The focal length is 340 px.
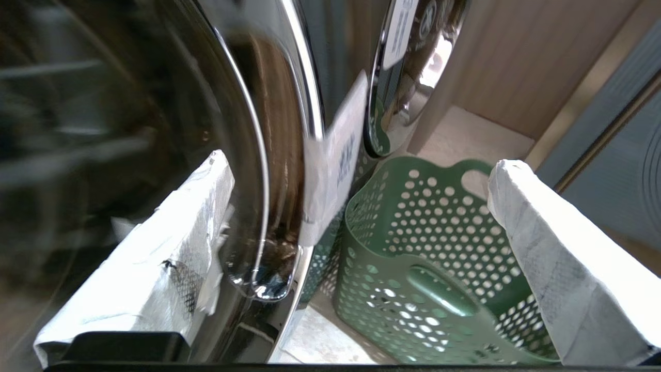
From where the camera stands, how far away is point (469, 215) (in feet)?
2.175

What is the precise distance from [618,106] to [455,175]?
1.531ft

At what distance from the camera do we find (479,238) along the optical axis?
671 millimetres

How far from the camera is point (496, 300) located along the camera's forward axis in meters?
0.691

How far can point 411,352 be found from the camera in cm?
57.2

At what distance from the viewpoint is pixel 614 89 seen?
0.748 metres

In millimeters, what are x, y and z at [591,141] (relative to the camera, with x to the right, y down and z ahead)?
(644, -118, 828)

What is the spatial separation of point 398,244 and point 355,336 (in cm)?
23.2

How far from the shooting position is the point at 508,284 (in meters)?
0.660

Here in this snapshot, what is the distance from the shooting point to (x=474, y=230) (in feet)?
2.195

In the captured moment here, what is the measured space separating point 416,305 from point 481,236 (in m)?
0.276

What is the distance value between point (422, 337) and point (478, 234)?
0.255 meters

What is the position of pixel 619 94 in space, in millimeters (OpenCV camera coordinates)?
(646, -211, 749)

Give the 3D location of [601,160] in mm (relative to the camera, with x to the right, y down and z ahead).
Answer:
(680, -70, 839)

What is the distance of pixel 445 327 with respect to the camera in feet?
1.533

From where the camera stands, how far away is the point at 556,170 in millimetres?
894
